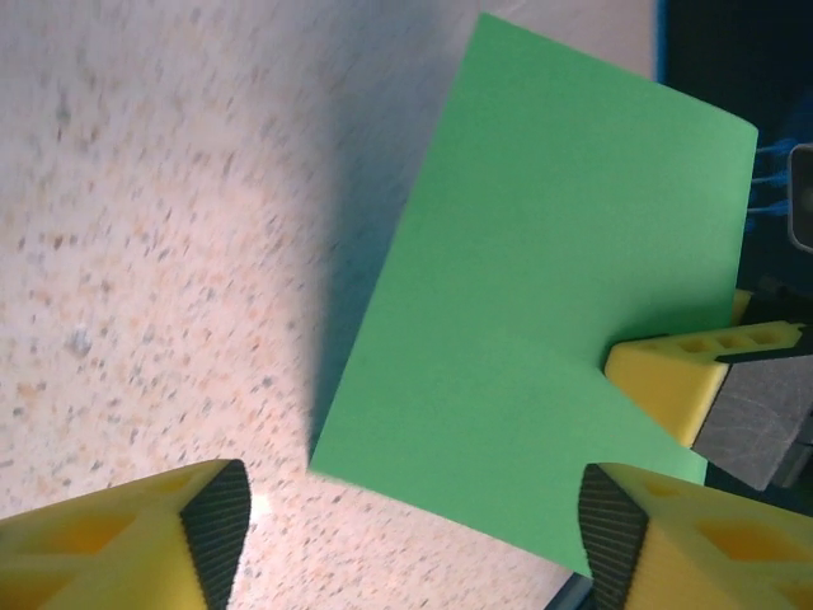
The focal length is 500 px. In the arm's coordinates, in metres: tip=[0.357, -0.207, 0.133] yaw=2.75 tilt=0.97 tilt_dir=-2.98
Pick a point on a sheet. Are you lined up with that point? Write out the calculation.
Sheet: pixel (546, 280)
Going straight down, the gripper lands at: (143, 398)
Gap right in the image ≈ 0.108 m
Gap up in the image ≈ 0.041 m
Image right, in the arm's axes = (cos(yaw), sin(yaw)) = (cos(2.75), sin(2.75)) = (-0.924, 0.382)
Image up, in the arm's axes = (-sin(yaw), cos(yaw)) = (-0.382, -0.924)
Move = gap right * image right + gap up * image up = 0.108 * (-0.924, 0.382) + 0.041 * (-0.382, -0.924) = (-0.115, 0.003) m
Target = tip + move = (0.357, -0.207) + (-0.115, 0.003) = (0.242, -0.204) m
Length of the move = sqrt((-0.115)^2 + 0.003^2) = 0.115 m
Lined up (within 0.02 m)? 0.115 >= 0.02, so no
